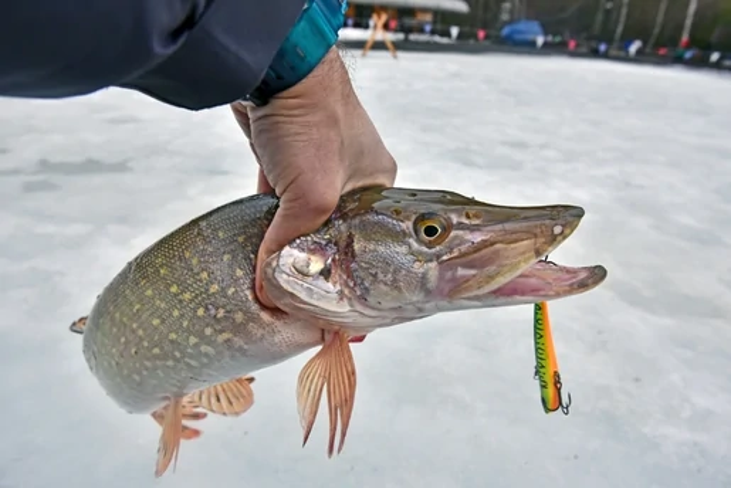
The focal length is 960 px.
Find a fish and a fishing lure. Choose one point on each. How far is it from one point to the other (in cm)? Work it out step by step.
Fish: pixel (317, 298), depth ≈ 54.8 cm
Fishing lure: pixel (547, 363), depth ≈ 60.9 cm
Gap in the image plane ≈ 14.9 cm
Depth gap = 60.9 - 54.8 = 6.1 cm
Total distance = sqrt(gap in the image plane^2 + depth gap^2) = sqrt(14.9^2 + 6.1^2) = 16.1 cm
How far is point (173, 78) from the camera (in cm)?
47.1
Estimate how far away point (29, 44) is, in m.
0.416
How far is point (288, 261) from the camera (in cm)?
54.9
